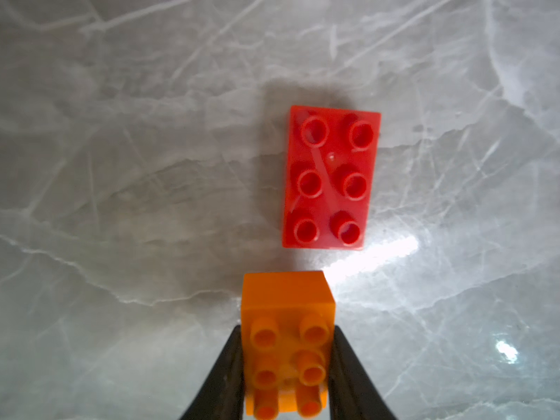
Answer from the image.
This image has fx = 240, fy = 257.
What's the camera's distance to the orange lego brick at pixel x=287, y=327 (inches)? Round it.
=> 3 inches.
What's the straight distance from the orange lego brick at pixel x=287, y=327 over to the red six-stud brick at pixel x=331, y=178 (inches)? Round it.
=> 2 inches.
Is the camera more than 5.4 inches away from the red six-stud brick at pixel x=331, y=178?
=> No.
